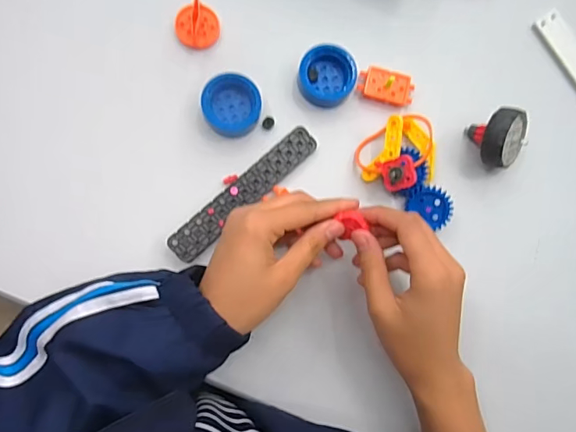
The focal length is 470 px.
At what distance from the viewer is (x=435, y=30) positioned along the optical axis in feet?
1.47

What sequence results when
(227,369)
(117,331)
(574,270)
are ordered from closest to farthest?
1. (117,331)
2. (227,369)
3. (574,270)

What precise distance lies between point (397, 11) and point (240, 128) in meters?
0.19

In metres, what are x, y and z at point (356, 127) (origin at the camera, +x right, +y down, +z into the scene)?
(0.060, -0.077, 0.418)

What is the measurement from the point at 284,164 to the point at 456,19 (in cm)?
21.7

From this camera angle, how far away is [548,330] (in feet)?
1.37

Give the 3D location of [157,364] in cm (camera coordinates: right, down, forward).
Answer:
(-8.6, 9.8, 30.4)

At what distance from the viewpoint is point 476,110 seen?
17.07 inches

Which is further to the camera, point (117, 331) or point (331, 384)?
point (331, 384)

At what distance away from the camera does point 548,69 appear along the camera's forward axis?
17.10 inches

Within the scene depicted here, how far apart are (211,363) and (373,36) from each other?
0.33 meters

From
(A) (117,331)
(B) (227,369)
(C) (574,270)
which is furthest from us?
(C) (574,270)

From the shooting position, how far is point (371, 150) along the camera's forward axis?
412 mm

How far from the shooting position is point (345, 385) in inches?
14.89

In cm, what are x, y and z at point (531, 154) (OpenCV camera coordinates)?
(21.9, -5.5, 42.2)

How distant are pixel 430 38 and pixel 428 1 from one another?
1.31 inches

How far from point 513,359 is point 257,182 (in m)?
0.28

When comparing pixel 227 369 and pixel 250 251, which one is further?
pixel 227 369

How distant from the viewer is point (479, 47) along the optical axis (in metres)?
0.44

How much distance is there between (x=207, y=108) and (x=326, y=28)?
0.14m

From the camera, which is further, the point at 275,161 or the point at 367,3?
the point at 367,3

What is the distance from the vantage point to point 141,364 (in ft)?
0.99

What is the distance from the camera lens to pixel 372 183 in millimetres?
409
